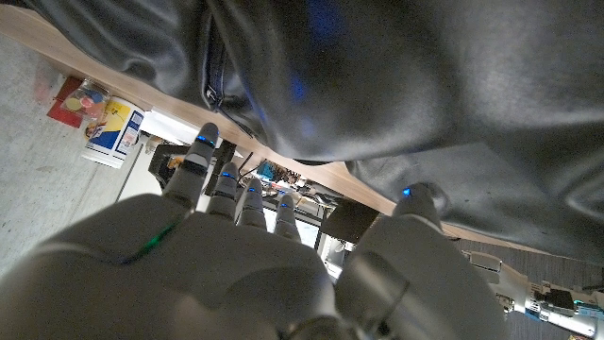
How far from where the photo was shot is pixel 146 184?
2.05m

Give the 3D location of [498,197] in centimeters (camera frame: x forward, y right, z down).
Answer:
(16.7, 16.1, 1.7)

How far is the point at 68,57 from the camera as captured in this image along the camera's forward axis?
0.42 meters

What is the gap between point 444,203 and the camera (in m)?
0.23

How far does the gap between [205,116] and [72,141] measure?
876 mm

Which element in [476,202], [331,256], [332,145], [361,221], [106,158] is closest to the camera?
[332,145]

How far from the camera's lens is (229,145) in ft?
2.21

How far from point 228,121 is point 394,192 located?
1.211ft

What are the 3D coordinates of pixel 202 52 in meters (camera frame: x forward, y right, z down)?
(0.170, -0.078, -0.092)

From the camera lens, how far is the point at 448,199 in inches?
8.63

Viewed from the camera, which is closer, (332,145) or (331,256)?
(332,145)

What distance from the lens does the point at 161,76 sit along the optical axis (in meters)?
0.21

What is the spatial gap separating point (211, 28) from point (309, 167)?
47.3 cm

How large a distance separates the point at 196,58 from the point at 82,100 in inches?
29.37

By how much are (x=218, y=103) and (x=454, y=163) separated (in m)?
0.23

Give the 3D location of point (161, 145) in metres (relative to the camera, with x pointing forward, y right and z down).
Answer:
(0.726, -0.472, -0.094)

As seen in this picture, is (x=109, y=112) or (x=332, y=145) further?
(x=109, y=112)

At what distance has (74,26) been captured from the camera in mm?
169

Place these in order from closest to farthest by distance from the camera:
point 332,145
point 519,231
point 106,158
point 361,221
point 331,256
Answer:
point 332,145
point 519,231
point 106,158
point 361,221
point 331,256

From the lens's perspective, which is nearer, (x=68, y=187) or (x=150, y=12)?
(x=150, y=12)

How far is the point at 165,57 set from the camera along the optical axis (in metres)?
0.19

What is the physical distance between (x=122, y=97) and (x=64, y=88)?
142 mm

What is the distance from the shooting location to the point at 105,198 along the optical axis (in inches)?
65.81
